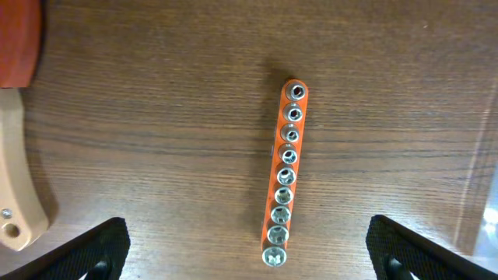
Query: Report the horizontal and vertical correction that brings the gripper in line with the orange socket rail located at (x=289, y=129).
Result: 0.024 m right and 0.013 m up.
Query: How much more forward travel do the fingers need to be level with the orange socket rail located at (x=289, y=129)?
Result: 0.065 m.
Query: By how much, and which way, is the close beige-handled orange scraper off to the side of the gripper?
Result: 0.153 m left.
Query: How much approach distance remains between the fingertips and the close beige-handled orange scraper?
Result: 0.058 m.
